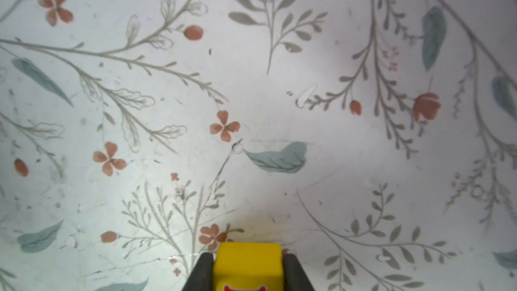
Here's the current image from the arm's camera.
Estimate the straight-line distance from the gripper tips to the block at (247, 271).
The Euclidean distance from the gripper fingertips to the block is 1.4 cm.
